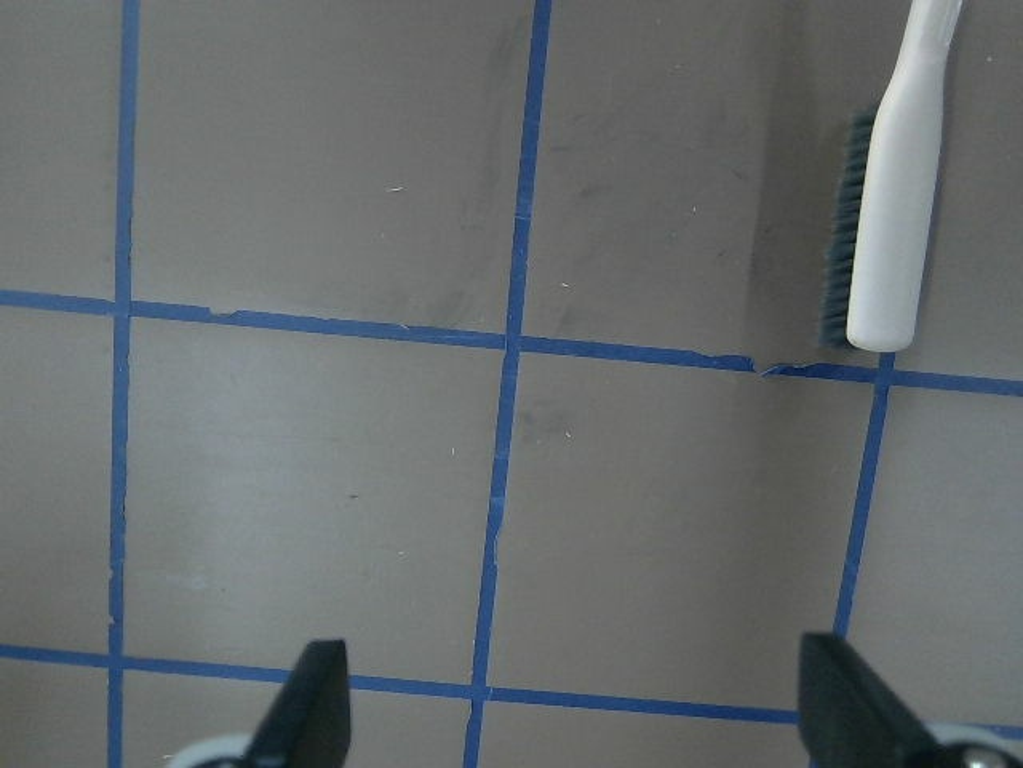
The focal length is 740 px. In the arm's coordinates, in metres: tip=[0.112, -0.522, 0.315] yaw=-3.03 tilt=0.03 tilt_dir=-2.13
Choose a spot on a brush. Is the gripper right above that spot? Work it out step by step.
Brush: pixel (886, 192)
Going straight down, the gripper lands at: (530, 435)
Error right in the image ≈ 0.195 m
Error up in the image ≈ 0.138 m
Image right, in the arm's axes = (cos(yaw), sin(yaw)) = (cos(-3.03), sin(-3.03)) = (-0.994, -0.111)
Image up, in the arm's axes = (-sin(yaw), cos(yaw)) = (0.111, -0.994)
Move = error right × image right + error up × image up = 0.195 × (-0.994, -0.111) + 0.138 × (0.111, -0.994) = (-0.179, -0.159) m
Goal = tip + move = (0.112, -0.522) + (-0.179, -0.159) = (-0.067, -0.681) m
Distance to move = √((-0.179)² + (-0.159)²) = 0.239 m
Lined up (within 0.02 m)? 0.239 ≥ 0.02, so no
